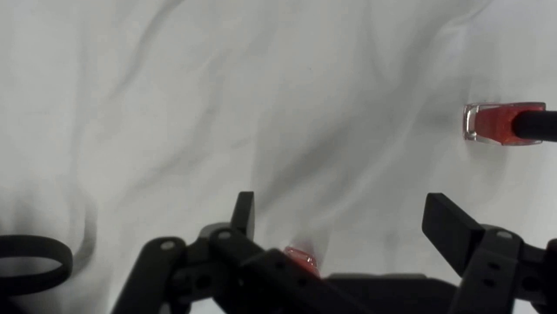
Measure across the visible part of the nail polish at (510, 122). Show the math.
Real size ≈ 2.7 cm
Edge pixels: (510, 103), (510, 145)
Apparent size = 145 − 103 = 42 px
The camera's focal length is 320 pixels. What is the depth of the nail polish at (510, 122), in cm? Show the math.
Distance from the camera = focal length × real size ÷ apparent size = 320 × 2.7 ÷ 42 = 20.6 cm
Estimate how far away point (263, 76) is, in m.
0.235
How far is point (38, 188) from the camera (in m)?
0.248
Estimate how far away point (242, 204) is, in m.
0.140
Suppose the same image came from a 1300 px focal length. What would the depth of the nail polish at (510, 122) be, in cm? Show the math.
Distance from the camera = focal length × real size ÷ apparent size = 1300 × 2.7 ÷ 42 = 83.6 cm
